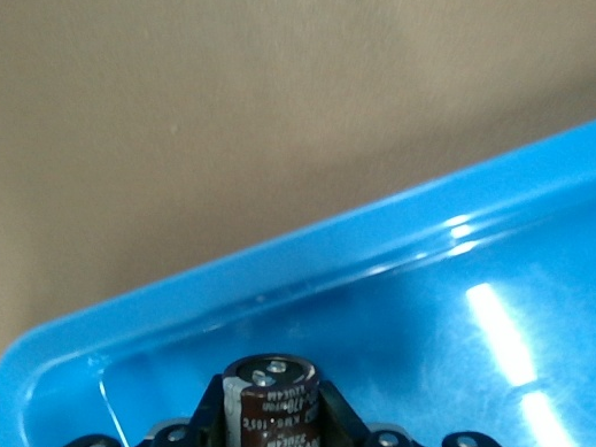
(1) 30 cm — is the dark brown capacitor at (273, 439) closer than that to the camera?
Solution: Yes.
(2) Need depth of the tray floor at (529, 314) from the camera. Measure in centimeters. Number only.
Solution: 14.3
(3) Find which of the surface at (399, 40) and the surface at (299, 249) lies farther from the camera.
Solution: surface at (399, 40)
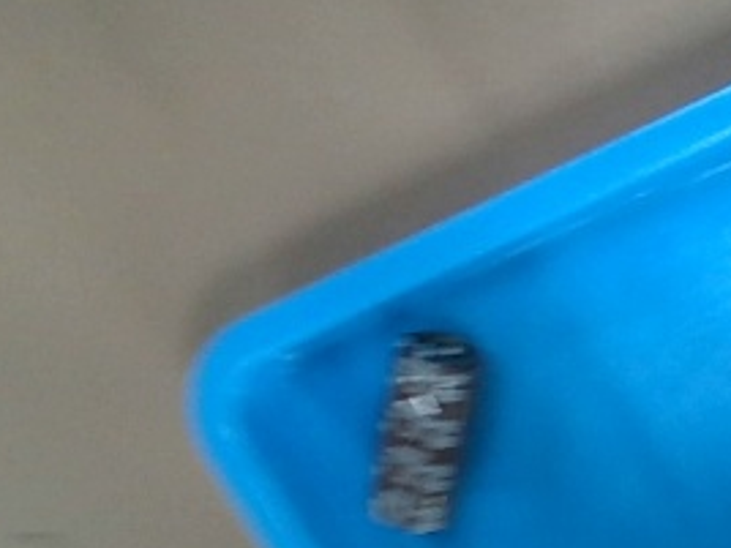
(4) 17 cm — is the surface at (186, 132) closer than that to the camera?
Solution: No.
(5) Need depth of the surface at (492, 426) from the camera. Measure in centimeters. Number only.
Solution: 36.1
